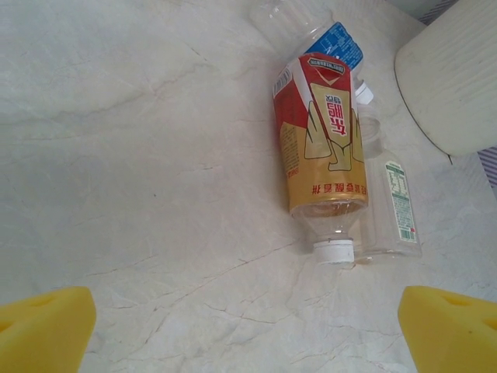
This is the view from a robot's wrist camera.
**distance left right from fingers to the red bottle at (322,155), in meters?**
right 0.061 meters

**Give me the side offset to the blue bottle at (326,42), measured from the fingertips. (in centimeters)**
right 8.1 centimeters

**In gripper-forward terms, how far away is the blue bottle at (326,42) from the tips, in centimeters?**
around 26.4 centimeters

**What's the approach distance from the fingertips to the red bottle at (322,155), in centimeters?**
around 15.7 centimeters

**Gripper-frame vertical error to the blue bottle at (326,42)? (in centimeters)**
up 7.0 centimeters

